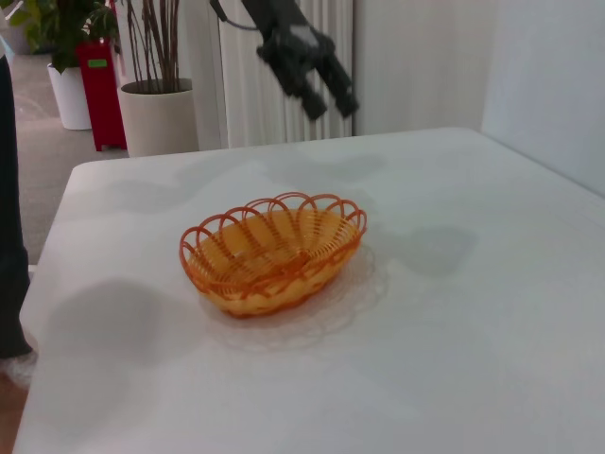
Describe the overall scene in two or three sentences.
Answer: An empty orange woven basket with a looped rim sits on a white table. A dark robotic arm with a two-fingered gripper reaches in from the top, slightly blurred. Behind the table are potted plants, a red object and pale curtains.
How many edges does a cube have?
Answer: A cube has twelve edges.
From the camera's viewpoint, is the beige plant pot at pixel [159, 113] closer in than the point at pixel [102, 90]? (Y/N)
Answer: Y
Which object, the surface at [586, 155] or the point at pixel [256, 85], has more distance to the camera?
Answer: point at pixel [256, 85]
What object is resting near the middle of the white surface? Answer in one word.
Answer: Basket
